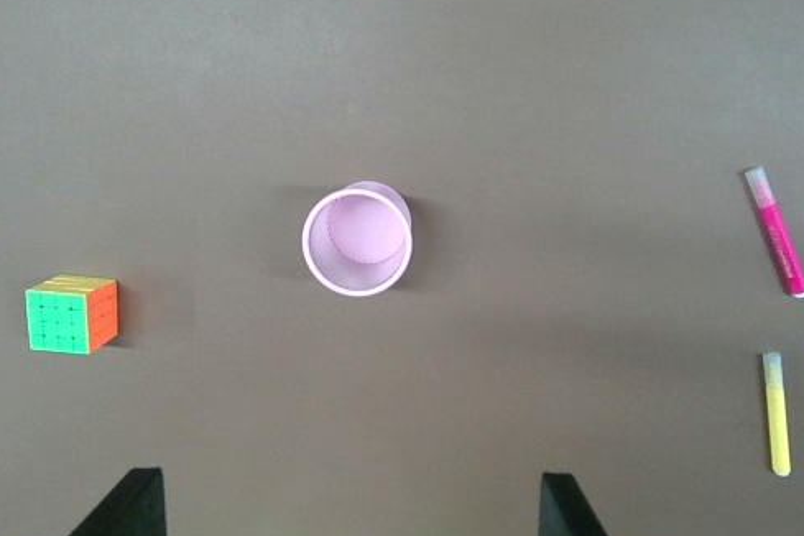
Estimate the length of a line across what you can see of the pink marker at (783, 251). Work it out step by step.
Physical span ≈ 13.3 cm
Edges: (752, 167), (801, 298)
Span in the image = √((801 − 752)² + (298 − 167)²) = 140 px
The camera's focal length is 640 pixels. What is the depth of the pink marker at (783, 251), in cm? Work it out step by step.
Distance = focal length × physical span ÷ span in the image = 640 × 13.3 ÷ 140 = 60.8 cm
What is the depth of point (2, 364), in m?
0.672
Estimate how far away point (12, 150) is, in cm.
61.7
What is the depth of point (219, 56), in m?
0.585
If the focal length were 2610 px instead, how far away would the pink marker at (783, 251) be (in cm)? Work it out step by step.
Distance = focal length × physical span ÷ span in the image = 2610 × 13.3 ÷ 140 = 247.9 cm
